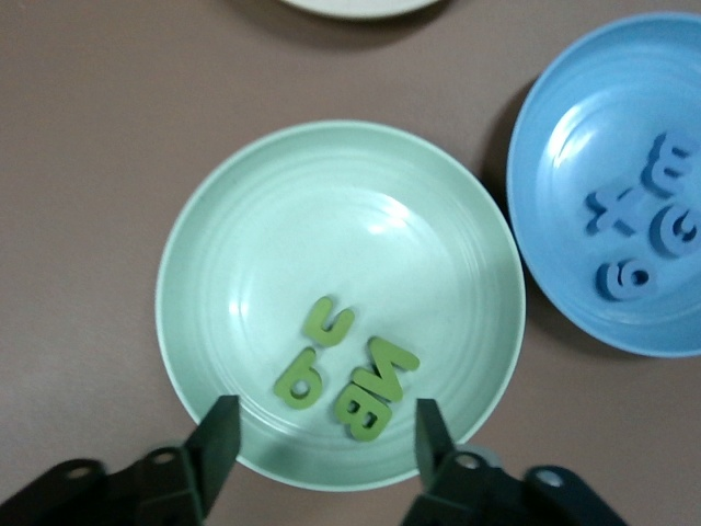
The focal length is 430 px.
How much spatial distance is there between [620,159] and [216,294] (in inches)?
10.03

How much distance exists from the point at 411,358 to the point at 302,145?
132 mm

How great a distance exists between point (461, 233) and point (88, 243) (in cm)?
21.2

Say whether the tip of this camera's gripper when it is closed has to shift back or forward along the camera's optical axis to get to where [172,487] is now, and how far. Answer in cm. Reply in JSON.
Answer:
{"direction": "back", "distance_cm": 6.9}

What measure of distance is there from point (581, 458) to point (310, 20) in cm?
31.3

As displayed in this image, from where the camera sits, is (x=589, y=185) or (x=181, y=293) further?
(x=589, y=185)

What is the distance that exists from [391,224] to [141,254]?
14.4 centimetres

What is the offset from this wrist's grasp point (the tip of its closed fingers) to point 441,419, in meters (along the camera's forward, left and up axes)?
(-0.025, -0.039, 0.013)

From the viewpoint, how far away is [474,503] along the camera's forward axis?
0.09 meters

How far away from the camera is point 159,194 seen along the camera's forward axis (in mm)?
242

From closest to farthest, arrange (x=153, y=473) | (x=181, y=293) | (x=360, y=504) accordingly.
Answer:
1. (x=153, y=473)
2. (x=181, y=293)
3. (x=360, y=504)

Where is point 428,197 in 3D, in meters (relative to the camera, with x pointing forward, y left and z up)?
(0.238, -0.042, 0.039)

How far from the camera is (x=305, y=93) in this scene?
24.9cm

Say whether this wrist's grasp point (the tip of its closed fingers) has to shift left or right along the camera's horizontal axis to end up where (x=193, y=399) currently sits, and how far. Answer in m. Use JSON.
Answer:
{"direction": "left", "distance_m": 0.073}

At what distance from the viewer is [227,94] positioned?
245mm

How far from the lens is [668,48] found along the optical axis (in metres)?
0.24

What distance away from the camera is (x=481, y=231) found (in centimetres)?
23.2

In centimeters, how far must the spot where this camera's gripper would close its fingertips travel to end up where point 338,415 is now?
7.5

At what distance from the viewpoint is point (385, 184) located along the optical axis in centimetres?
23.9

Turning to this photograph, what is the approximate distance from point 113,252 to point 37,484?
0.543 feet

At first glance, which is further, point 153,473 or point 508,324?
point 508,324

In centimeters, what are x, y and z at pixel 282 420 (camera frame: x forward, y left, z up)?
(23.8, 4.0, -8.6)

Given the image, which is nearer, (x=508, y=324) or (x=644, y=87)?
(x=508, y=324)

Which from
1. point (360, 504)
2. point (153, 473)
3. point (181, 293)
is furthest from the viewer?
point (360, 504)

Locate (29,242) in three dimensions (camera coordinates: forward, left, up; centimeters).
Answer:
(23.7, 18.3, 1.4)

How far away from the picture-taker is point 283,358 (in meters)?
0.24

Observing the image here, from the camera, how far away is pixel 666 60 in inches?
9.78
